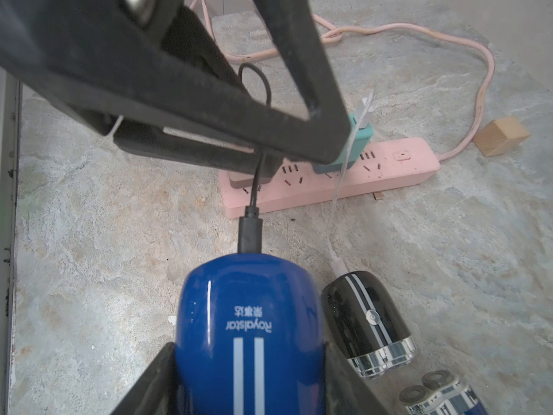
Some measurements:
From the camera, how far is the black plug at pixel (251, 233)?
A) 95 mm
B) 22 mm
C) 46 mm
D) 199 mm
A
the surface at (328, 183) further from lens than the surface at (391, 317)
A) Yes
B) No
A
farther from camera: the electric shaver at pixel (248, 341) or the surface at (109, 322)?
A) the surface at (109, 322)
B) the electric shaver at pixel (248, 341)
A
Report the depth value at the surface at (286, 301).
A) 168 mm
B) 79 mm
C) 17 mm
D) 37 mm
B
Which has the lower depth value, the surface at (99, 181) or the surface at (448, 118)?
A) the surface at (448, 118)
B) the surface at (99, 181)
B
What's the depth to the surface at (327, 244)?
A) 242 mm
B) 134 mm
A
